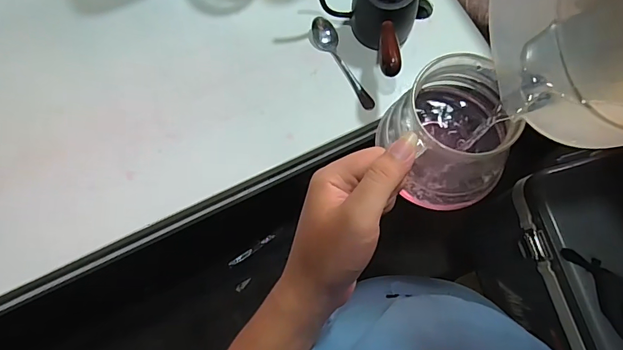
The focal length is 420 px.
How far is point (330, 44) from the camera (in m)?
0.518
